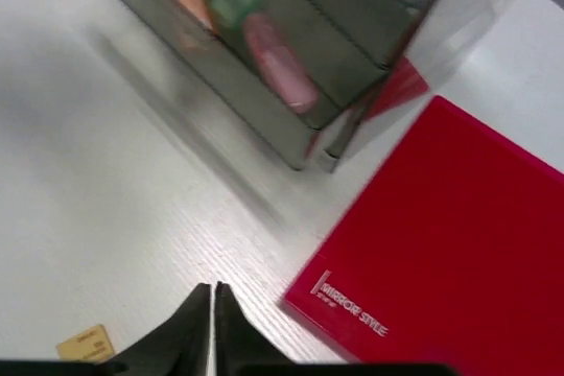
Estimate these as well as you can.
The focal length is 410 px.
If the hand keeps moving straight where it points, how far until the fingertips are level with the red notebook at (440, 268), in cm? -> 10.2 cm
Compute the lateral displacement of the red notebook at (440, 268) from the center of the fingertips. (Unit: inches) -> Right 6.5 in
